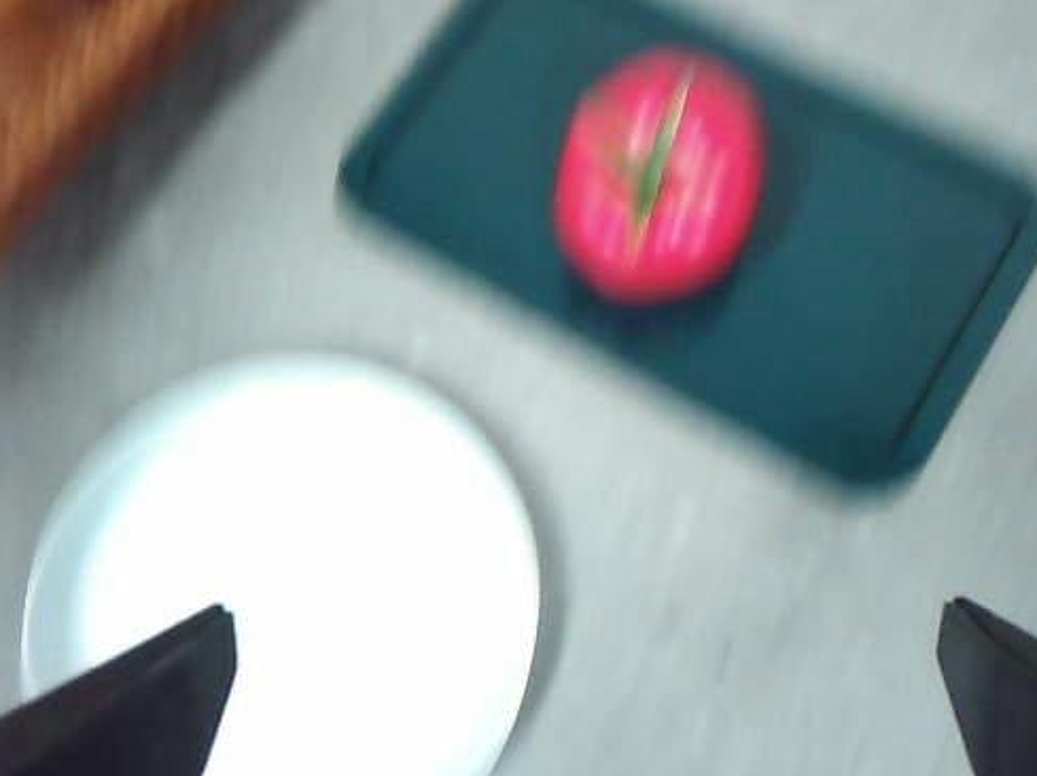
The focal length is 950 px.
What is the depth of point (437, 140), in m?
0.409
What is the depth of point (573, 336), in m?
0.384
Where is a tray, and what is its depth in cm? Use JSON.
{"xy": [840, 342], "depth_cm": 38.2}
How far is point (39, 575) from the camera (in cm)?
35.3
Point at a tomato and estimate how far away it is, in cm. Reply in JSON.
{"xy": [662, 160], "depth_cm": 32.7}
